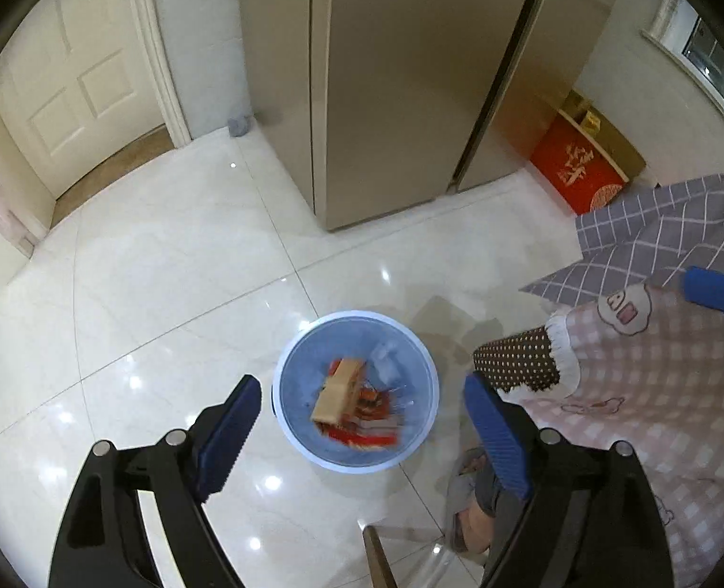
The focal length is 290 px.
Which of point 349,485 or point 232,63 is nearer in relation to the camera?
point 349,485

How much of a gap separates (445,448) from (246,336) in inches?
22.76

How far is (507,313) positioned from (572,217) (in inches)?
26.73

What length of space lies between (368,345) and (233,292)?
0.419 metres

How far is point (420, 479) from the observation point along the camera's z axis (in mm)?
596

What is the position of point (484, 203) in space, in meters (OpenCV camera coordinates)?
(0.451, -0.335, 0.970)

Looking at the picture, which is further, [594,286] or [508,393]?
[508,393]

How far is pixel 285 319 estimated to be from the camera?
0.729 meters

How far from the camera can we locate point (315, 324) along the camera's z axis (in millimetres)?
458

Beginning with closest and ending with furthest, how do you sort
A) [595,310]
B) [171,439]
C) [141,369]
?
[171,439] → [595,310] → [141,369]

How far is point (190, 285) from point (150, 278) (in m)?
0.162

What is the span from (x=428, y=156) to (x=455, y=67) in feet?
0.914

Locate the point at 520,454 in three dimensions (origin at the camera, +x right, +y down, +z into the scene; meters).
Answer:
(0.046, 0.046, 0.066)

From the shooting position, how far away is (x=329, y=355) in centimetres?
56.4

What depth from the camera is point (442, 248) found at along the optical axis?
2.840 feet

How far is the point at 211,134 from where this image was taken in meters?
1.005

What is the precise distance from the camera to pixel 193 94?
805 mm

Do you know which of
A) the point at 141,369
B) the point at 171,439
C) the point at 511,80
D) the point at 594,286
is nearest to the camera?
the point at 171,439

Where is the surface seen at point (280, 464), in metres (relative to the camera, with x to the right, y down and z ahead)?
(-0.191, 0.399, 0.583)

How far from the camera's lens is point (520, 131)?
2.503ft

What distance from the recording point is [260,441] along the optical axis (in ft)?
1.971

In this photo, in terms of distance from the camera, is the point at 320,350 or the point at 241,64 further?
the point at 241,64

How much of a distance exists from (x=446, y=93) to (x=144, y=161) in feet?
3.990
